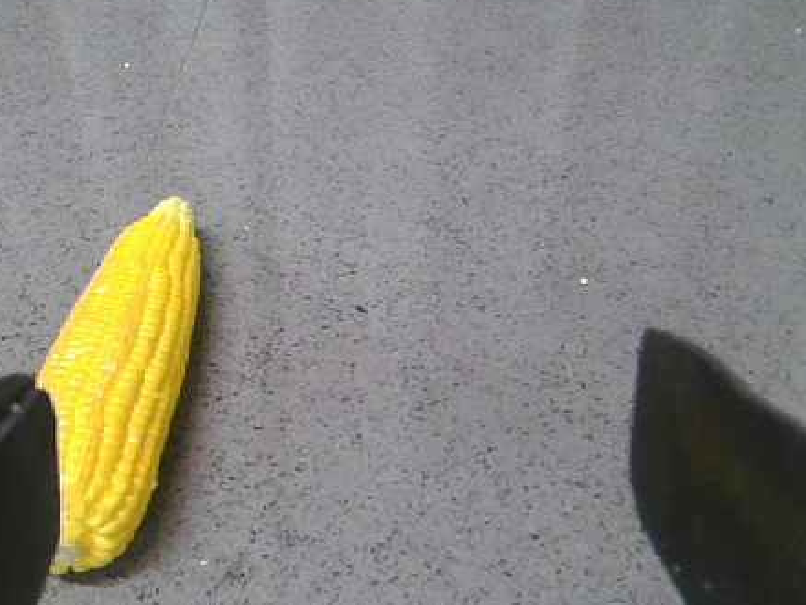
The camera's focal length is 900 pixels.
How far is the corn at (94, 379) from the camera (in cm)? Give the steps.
Physical span ≈ 4.8 cm
Edges: (43, 366), (174, 400)
Apparent span = √((174 - 43)² + (400 - 366)²) = 135 px
Distance from the camera = focal length × physical span / apparent span = 900 × 4.8 / 135 = 32.0 cm
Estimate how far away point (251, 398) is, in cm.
36.9
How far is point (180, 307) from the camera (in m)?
0.36
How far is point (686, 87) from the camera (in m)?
0.57
